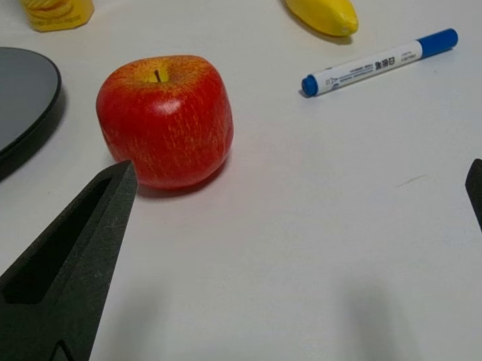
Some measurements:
Q: To push the apple aside, should the gripper travel along the left or right part of the frame?
A. left
B. right
A: A.
Q: To centre the apple in a zoomed-in view, which direction should the view window pan, left or right?
A. right
B. left
A: B.
